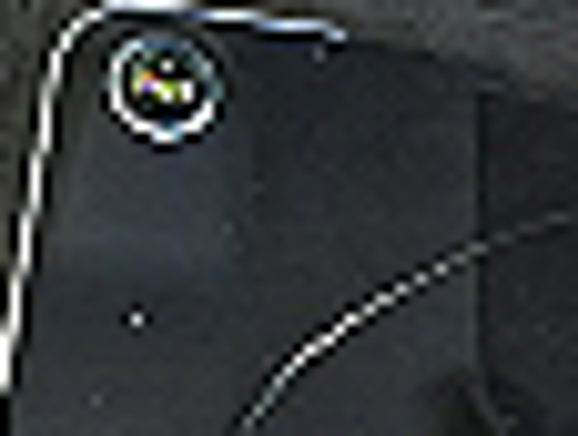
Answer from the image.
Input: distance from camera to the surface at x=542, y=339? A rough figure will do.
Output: Approx. 50 cm
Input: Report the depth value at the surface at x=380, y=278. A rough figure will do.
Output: Approx. 45 cm
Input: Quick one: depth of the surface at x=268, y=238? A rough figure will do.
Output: Approx. 45 cm
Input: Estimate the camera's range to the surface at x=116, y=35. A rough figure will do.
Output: Approx. 46 cm
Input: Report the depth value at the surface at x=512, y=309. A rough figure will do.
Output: Approx. 50 cm
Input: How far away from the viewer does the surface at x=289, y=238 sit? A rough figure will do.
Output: Approx. 45 cm
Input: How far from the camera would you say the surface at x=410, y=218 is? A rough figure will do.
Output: Approx. 47 cm
